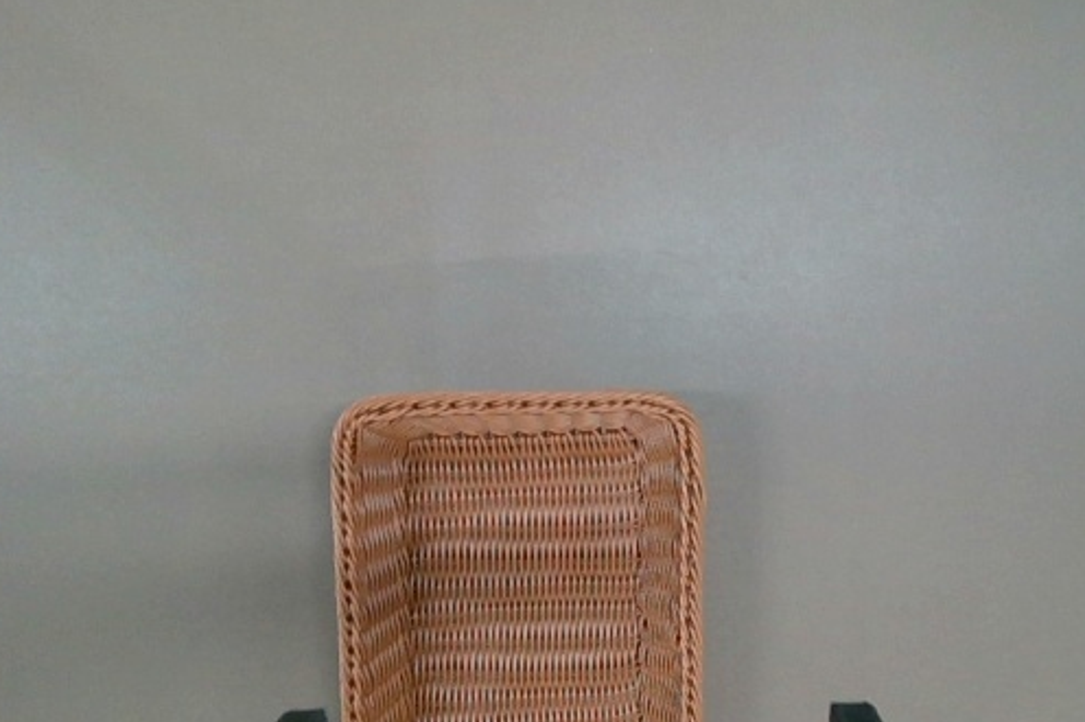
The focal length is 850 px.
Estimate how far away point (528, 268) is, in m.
0.61
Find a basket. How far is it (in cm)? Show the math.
Location: (517, 530)
Edge pixels: (341, 639), (700, 634)
Apparent size = √((700 - 341)² + (639 - 634)²) = 359 px
True size ≈ 24.2 cm
Distance from the camera = focal length · true size / apparent size = 850 · 24.2 / 359 = 57.3 cm
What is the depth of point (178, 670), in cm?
62.1
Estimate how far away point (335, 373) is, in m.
0.61
